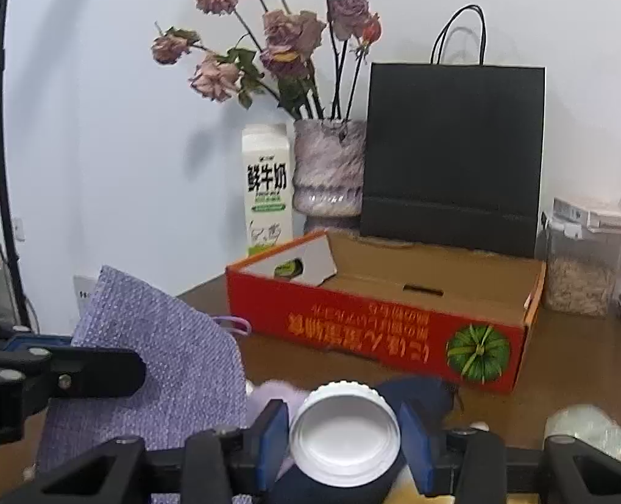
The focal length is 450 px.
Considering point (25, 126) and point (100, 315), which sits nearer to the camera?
point (100, 315)

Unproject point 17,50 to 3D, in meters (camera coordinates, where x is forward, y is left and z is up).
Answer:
(1.210, 1.016, 0.725)

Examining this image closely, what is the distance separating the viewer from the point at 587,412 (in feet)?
0.809

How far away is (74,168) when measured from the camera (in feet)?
3.783

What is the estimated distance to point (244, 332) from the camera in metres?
0.513

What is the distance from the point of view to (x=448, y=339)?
38.1 centimetres

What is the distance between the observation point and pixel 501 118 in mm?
533

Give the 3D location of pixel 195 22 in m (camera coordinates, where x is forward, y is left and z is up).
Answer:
(0.860, 0.251, 0.494)

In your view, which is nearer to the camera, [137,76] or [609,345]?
[609,345]

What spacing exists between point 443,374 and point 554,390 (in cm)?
11.0

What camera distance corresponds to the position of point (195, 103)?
90.5 centimetres

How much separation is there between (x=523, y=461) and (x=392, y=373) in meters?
0.341

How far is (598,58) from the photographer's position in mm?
536

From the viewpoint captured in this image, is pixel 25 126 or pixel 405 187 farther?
pixel 25 126

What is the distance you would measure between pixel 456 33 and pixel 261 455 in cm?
71.3

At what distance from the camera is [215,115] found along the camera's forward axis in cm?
88.8

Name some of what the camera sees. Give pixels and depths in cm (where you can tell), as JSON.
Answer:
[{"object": "clear wrapped ball", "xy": [587, 431]}, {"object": "white plastic cap", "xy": [345, 434], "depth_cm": 14.4}]

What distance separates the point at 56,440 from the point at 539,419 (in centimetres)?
35.1
